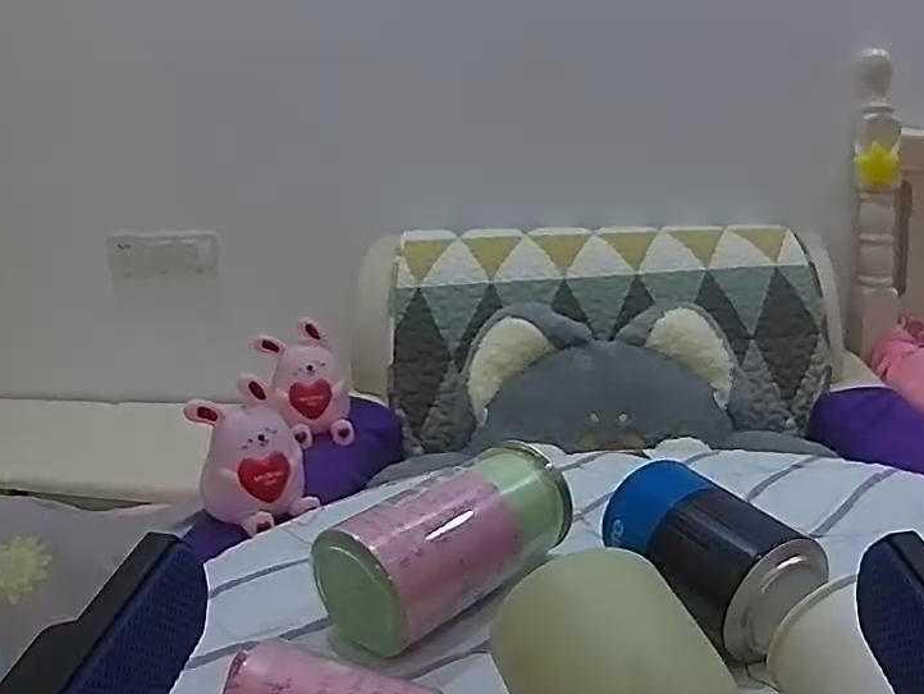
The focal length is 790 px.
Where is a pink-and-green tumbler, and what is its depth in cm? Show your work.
Position in the image: (439, 564)
Edge pixels: (410, 485), (474, 603)
Size in pixels = √((474 - 410)² + (603 - 485)²) = 134 px
Real size ≈ 6.5 cm
Distance from the camera = focal length · real size / size in pixels = 790 · 6.5 / 134 = 38.3 cm
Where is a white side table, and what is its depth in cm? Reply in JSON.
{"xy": [33, 448], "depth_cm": 121.8}
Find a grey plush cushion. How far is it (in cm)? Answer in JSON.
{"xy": [609, 365], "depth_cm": 104.1}
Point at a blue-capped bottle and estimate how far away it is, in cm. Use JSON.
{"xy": [712, 557], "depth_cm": 33.7}
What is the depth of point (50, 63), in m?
1.310
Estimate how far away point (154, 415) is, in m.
1.384
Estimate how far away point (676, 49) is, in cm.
124.3
